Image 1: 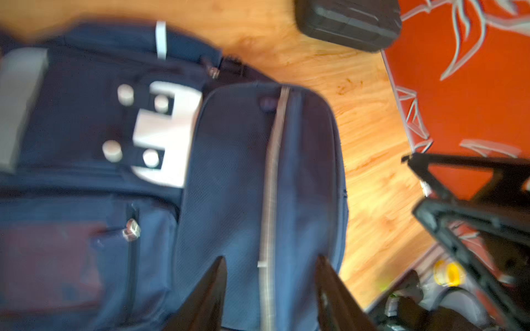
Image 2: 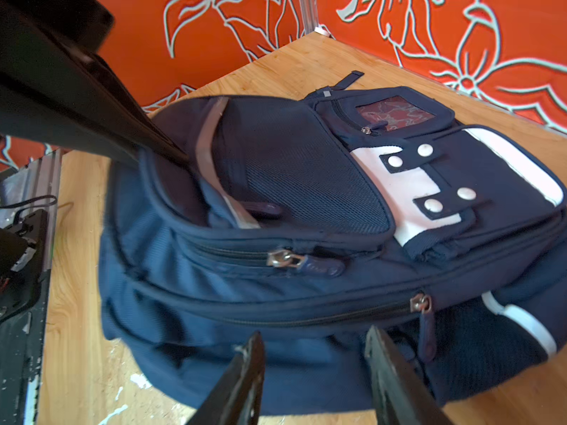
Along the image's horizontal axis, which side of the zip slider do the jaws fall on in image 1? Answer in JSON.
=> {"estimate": "right"}
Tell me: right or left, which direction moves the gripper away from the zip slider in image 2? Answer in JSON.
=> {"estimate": "left"}
